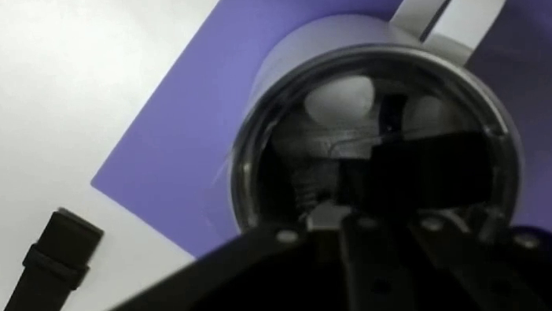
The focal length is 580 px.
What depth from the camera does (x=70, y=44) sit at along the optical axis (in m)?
0.26

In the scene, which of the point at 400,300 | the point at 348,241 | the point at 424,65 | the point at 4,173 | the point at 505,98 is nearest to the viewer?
the point at 400,300

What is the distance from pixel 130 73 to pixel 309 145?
0.12 meters

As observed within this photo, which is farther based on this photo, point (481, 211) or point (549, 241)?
point (481, 211)

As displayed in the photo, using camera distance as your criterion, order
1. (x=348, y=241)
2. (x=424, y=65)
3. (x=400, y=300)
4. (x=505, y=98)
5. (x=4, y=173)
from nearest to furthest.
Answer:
(x=400, y=300) → (x=348, y=241) → (x=424, y=65) → (x=505, y=98) → (x=4, y=173)

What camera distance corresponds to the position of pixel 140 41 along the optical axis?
0.847ft

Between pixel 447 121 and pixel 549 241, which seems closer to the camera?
pixel 549 241

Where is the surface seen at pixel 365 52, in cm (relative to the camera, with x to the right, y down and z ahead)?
(2.5, -2.9, 16.3)

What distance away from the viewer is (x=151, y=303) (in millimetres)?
99

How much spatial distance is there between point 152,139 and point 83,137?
0.03m

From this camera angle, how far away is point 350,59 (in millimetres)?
164

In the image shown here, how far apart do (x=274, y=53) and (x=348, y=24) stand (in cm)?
3.2

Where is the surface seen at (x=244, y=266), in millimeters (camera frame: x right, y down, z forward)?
(-6, 21, 110)

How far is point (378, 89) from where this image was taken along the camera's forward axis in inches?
6.98

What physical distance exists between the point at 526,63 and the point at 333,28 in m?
0.10

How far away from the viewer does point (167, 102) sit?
267 mm

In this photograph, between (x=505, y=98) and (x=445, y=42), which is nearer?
(x=445, y=42)

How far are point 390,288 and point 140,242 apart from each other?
0.21 m

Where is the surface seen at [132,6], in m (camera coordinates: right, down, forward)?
(-0.064, -0.066, 0.253)

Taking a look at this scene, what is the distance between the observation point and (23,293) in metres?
0.30

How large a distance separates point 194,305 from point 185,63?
17.8 cm

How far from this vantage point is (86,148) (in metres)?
0.28

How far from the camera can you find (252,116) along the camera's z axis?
0.17 meters
